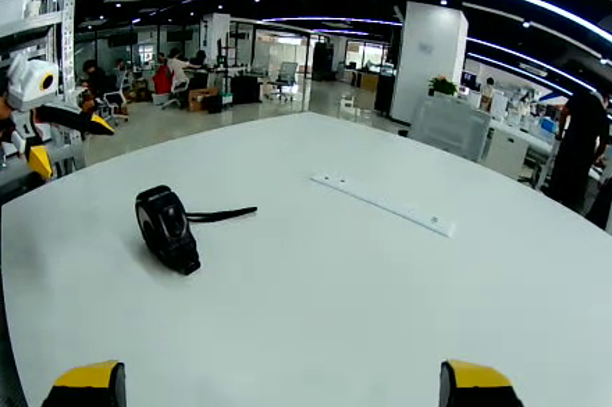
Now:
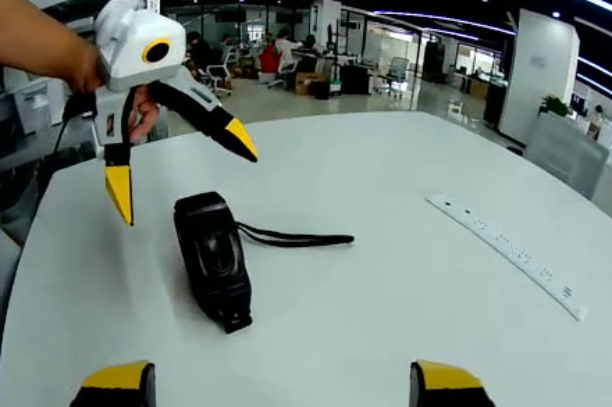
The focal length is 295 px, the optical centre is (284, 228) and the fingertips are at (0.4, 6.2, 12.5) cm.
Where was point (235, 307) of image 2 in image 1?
[189, 254]
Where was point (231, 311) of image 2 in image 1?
[186, 259]
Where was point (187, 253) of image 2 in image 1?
[151, 225]
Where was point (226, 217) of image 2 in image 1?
[174, 197]
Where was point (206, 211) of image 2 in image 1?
[161, 196]
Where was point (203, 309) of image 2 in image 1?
[165, 263]
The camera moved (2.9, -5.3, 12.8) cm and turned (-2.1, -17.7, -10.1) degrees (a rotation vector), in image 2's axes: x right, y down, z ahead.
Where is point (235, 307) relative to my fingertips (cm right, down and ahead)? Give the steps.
Same point in image 1: (189, 254)
Lens distortion: small
Without the rotation = (189, 254) rotated by (2.1, 17.7, 10.1) degrees = (281, 234)
Parallax in y = 234 - 307 = -73 px
Pixels from centre = 234 - 228 = 6 px
Depth = (focal length × move down - pixels from centre × move ahead) / parallax = (295 × (-5.3) - 6 × 12.8) / (-73) = (-1563.5 - 76.8) / (-73) = -1640.3 / (-73) = 22.5 cm
Right of the camera ≈ -3.8 cm
Down from the camera ≈ 6.2 cm
From the fingertips = (right, down, depth) - fingertips = (-3.8, 6.2, 22.5) - (0.4, 6.2, 12.5) = (-4.2, 0.0, 10.0) cm
Between the fingers? no
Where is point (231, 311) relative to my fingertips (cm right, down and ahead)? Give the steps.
Same point in image 1: (186, 259)
Lens distortion: small
Without the rotation = (186, 259) rotated by (2.1, 17.7, 10.1) degrees = (277, 238)
Parallax in y = 238 - 311 = -73 px
Pixels from centre = 238 - 228 = 10 px
Depth = (focal length × move down - pixels from centre × move ahead) / parallax = (295 × (-5.3) - 10 × 12.8) / (-73) = (-1563.5 - 128) / (-73) = -1691.5 / (-73) = 23.2 cm
Right of the camera ≈ -4.3 cm
Down from the camera ≈ 6.8 cm
From the fingertips = (right, down, depth) - fingertips = (-4.3, 6.8, 23.2) - (0.4, 6.2, 12.5) = (-4.7, 0.6, 10.7) cm
Between the fingers? no
